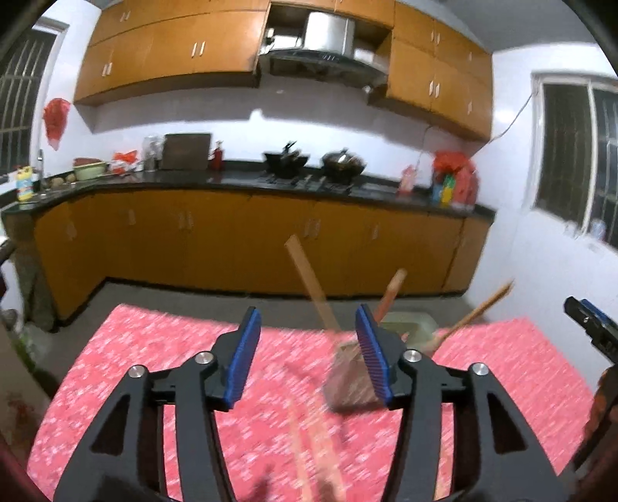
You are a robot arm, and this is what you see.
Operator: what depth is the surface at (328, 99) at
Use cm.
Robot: 163.6 centimetres
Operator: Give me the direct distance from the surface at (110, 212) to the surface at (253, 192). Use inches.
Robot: 40.5 inches
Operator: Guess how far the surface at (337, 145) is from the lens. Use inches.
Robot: 70.6 inches
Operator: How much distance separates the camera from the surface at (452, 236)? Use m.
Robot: 1.615 metres
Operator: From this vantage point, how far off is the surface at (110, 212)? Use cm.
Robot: 117.1 centimetres
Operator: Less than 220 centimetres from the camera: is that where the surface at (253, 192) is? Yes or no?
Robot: yes
